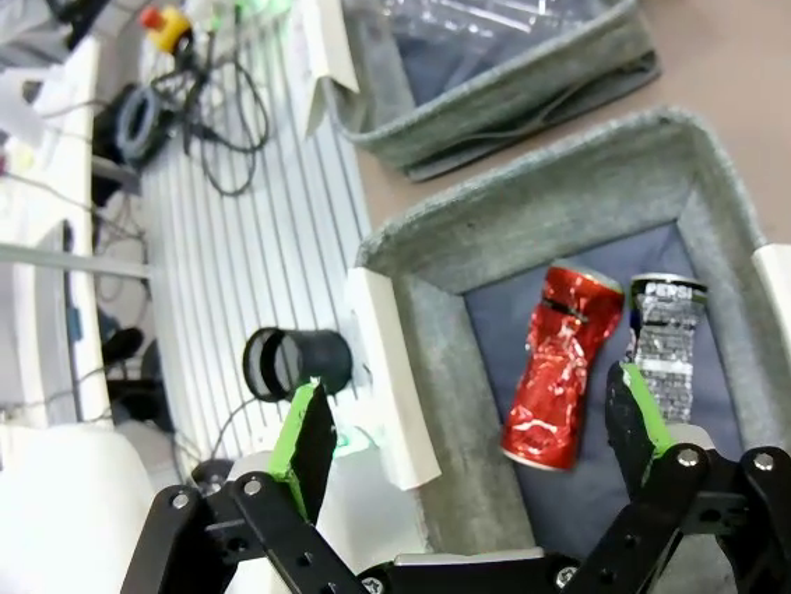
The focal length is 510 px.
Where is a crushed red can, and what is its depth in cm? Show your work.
Location: (579, 310)
Opposite edges: (529, 464), (591, 271)
Span in pixels = √((591 - 529)² + (464 - 271)²) = 203 px
Physical span ≈ 12.4 cm
Depth = focal length × physical span / span in pixels = 510 × 12.4 / 203 = 31.2 cm
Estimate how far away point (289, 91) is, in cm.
66.2
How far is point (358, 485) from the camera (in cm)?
44.3
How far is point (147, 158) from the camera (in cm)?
77.2
